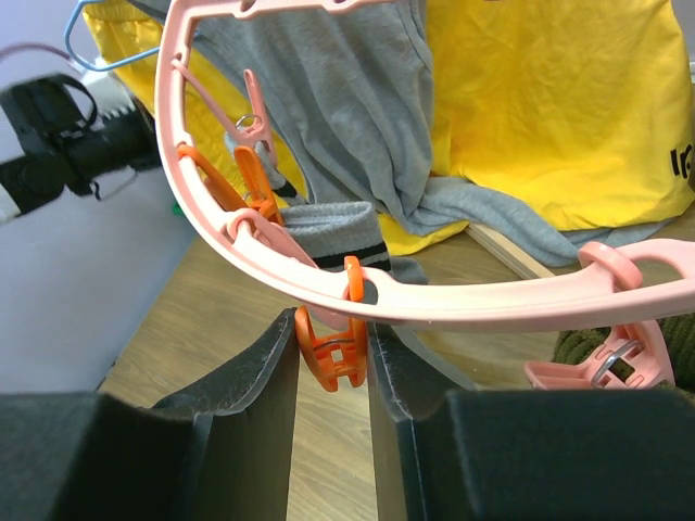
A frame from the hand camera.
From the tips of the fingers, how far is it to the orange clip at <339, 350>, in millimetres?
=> 15 mm
